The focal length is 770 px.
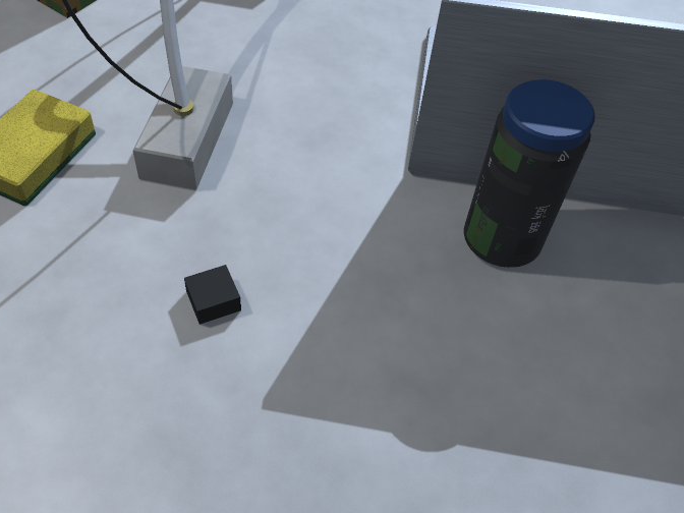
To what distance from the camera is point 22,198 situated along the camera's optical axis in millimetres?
655

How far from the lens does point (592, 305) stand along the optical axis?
63.9 centimetres

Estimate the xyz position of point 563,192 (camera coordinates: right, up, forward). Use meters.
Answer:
(0.165, 0.048, 0.588)

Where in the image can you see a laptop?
(634, 86)

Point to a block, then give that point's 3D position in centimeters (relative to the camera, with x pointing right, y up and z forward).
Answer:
(213, 294), at (-10.0, -3.0, 59.8)

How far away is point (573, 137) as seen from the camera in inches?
21.19

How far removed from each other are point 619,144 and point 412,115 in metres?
0.20

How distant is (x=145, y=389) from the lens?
1.861ft

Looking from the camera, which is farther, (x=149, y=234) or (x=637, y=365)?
(x=149, y=234)

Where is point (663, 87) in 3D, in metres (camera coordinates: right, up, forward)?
(0.234, 0.124, 0.577)

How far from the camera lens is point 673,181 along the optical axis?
2.179 feet

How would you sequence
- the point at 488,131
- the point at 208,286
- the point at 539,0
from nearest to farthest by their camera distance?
1. the point at 208,286
2. the point at 488,131
3. the point at 539,0

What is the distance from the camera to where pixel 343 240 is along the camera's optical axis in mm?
663

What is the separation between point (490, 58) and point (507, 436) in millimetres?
276

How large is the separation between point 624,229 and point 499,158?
18.3 centimetres

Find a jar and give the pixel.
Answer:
[527, 171]

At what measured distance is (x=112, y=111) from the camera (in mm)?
741

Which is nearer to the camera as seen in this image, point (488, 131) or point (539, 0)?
point (488, 131)

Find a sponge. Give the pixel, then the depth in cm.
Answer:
(27,147), 66.6 cm

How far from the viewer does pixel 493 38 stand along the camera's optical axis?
1.840ft

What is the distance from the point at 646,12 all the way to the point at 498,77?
15.45 inches
